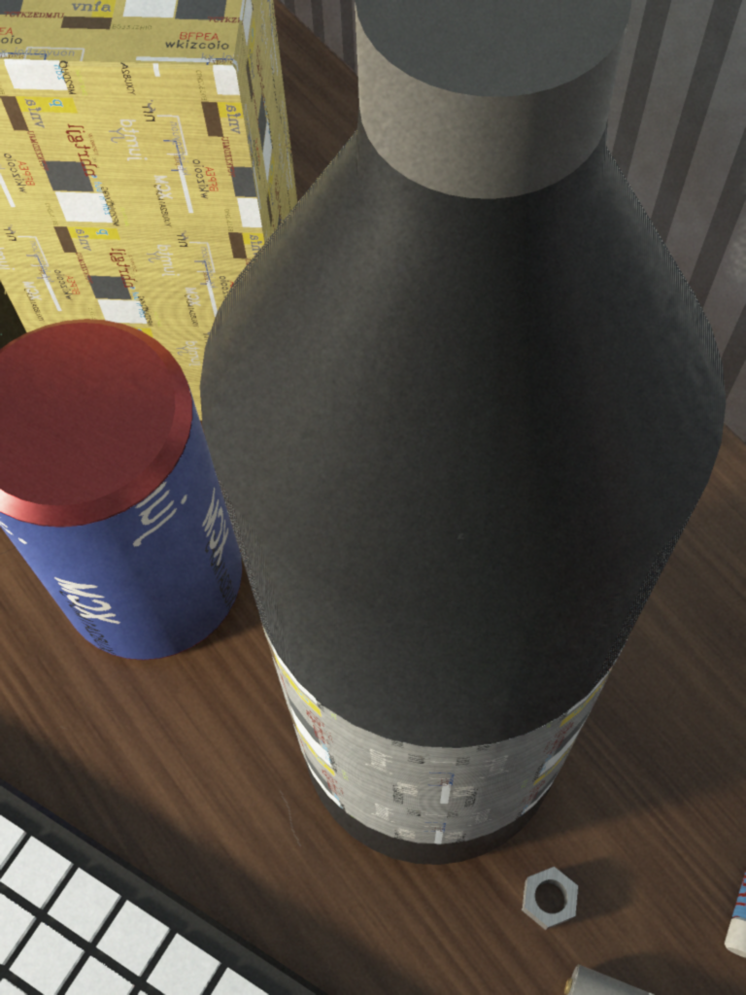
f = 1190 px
**the nut how wide
Report lengths in centimeters. Number only.**
1.8

**Of the nut and the bottle, which has the smaller depth?**
bottle

**distance from camera to the can? Report lengths in centimeters. Number only.**
31.6

